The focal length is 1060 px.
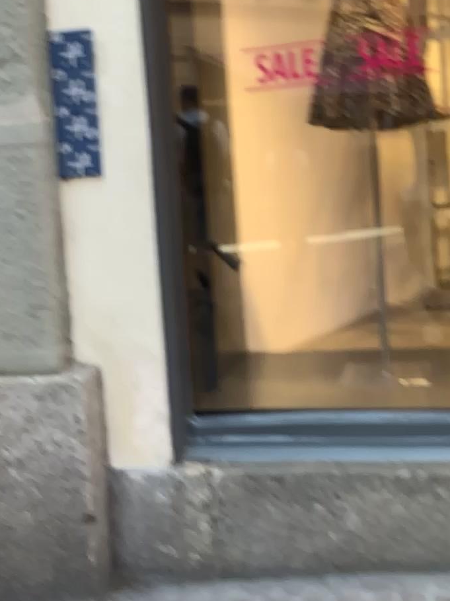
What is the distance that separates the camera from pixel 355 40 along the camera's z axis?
3.49 metres

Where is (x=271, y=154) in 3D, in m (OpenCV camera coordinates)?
(0.19, -0.62, 4.46)

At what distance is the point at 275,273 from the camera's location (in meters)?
4.59

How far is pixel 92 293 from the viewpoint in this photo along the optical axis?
3342 millimetres

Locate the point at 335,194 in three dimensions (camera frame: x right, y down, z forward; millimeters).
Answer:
(508, -491, 4885)

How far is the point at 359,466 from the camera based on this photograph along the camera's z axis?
323cm

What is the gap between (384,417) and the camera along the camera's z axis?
3.30 metres

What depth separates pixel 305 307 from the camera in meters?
4.73

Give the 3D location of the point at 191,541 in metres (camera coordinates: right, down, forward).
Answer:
(-0.11, 0.75, 3.37)

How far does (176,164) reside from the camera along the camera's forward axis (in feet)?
10.9

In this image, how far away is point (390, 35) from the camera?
3.52 m

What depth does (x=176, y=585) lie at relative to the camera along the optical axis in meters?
3.34

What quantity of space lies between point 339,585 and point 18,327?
1.23 metres

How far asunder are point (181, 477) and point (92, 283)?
2.18ft
